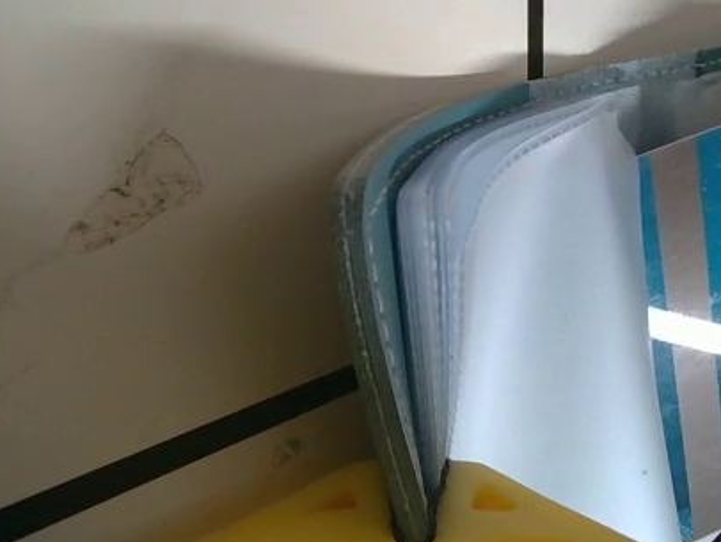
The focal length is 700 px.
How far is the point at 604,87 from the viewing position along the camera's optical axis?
108mm

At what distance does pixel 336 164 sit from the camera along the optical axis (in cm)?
8.7

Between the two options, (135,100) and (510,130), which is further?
(510,130)

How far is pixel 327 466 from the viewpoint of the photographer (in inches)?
3.75

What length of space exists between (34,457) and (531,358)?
65 mm

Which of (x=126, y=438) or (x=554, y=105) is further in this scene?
(x=554, y=105)

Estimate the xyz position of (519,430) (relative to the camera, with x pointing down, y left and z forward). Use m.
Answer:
(0.023, -0.023, 0.103)

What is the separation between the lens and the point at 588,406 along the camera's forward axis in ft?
0.359

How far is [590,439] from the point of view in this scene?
0.111m

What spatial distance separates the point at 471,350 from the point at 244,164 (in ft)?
0.131

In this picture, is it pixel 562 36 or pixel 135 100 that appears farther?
pixel 562 36

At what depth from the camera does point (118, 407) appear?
75mm

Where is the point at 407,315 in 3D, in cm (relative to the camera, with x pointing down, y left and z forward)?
(0.5, -0.5, 7.9)

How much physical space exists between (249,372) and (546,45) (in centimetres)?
6.8

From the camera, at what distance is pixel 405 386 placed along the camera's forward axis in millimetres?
78

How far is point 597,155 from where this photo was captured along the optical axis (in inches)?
3.97

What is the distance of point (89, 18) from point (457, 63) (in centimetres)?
5.0

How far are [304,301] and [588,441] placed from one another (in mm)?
54

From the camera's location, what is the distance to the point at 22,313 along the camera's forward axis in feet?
0.220

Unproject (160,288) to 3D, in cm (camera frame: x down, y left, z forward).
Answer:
(0.2, 2.1, 7.5)

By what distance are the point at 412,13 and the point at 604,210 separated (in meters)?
0.041
